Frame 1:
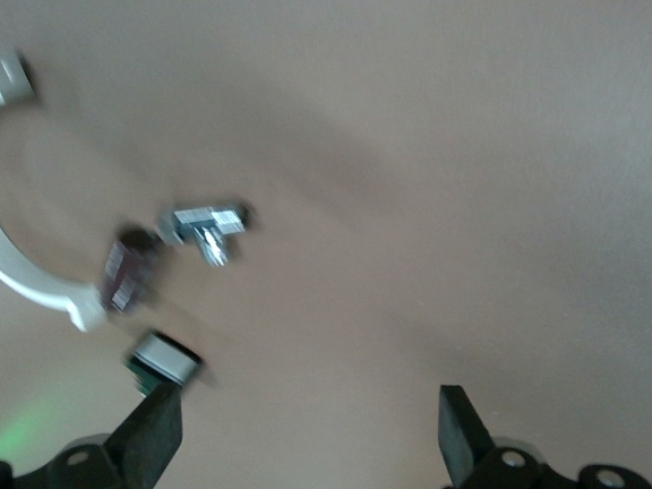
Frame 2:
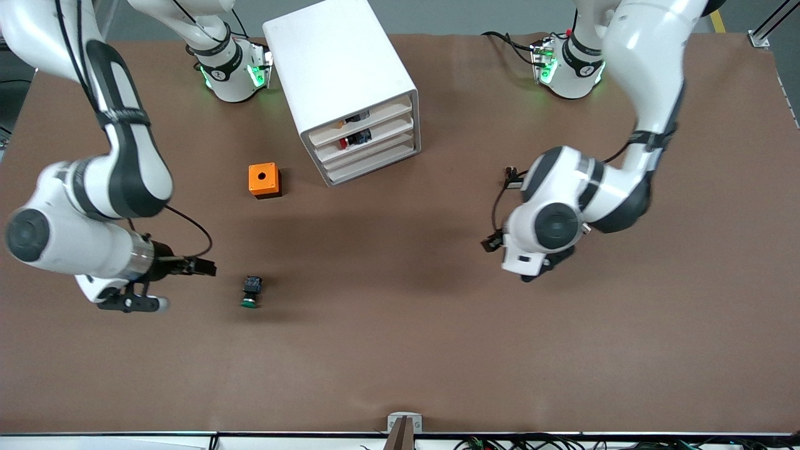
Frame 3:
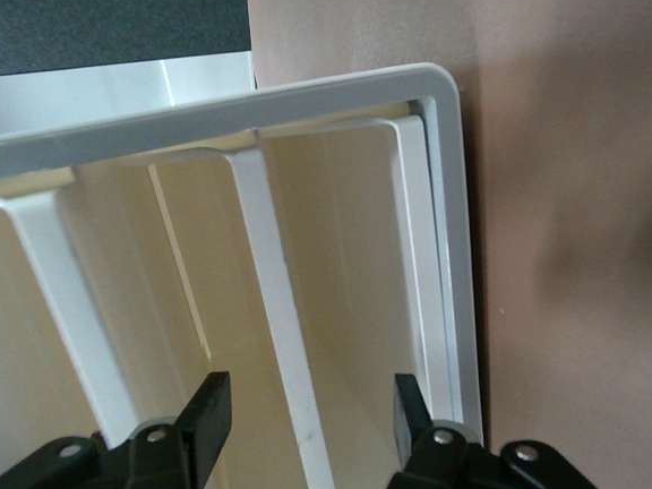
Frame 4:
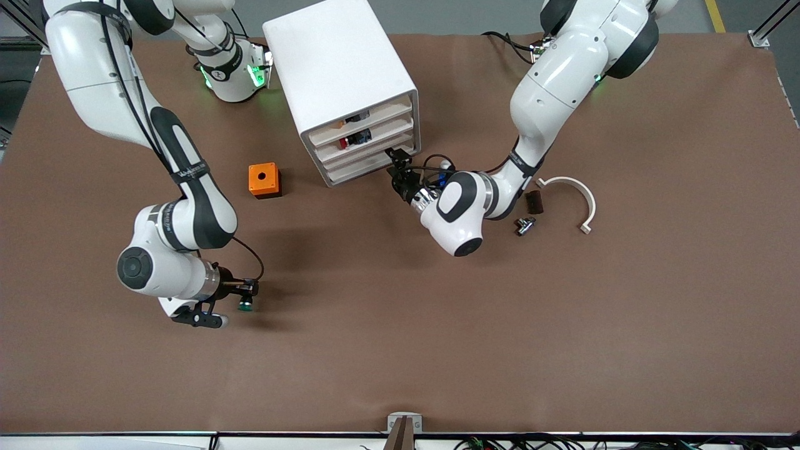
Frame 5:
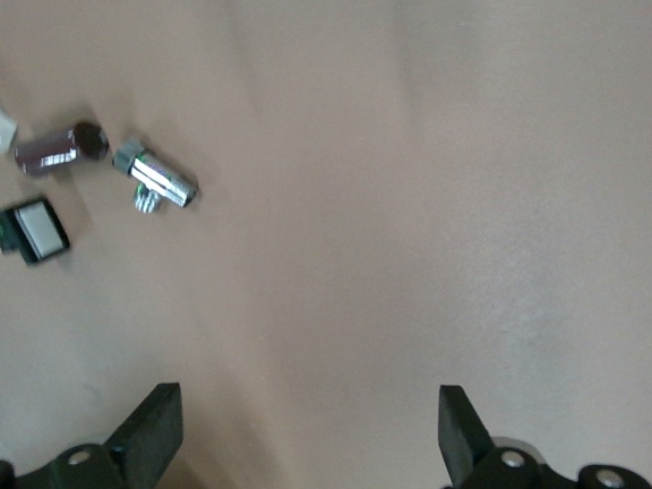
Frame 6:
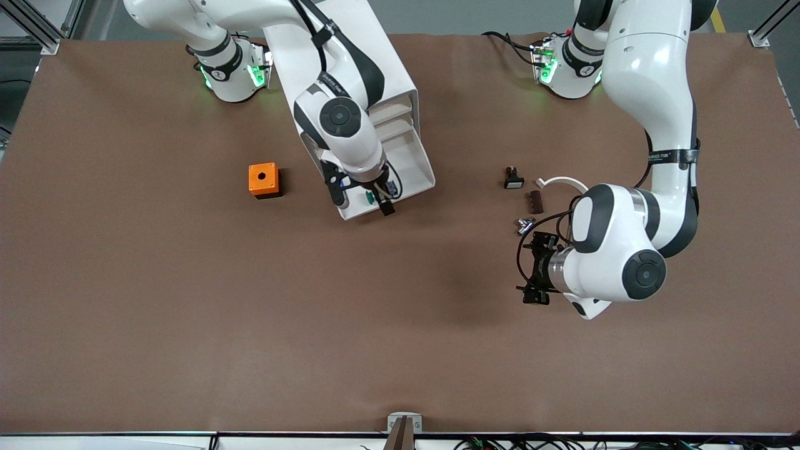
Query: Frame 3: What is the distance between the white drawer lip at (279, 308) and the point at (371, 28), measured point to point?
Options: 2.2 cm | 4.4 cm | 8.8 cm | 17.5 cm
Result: 17.5 cm
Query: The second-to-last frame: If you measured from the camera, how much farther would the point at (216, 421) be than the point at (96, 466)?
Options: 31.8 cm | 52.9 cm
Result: 31.8 cm
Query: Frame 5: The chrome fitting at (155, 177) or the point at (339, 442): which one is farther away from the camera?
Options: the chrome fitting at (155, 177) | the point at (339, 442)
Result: the point at (339, 442)
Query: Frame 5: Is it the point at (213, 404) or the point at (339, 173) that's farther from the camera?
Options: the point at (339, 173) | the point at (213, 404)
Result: the point at (213, 404)
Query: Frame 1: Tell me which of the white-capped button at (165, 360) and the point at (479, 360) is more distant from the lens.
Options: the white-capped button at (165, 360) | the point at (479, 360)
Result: the white-capped button at (165, 360)
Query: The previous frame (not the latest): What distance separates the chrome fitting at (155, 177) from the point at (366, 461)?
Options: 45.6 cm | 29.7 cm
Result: 29.7 cm
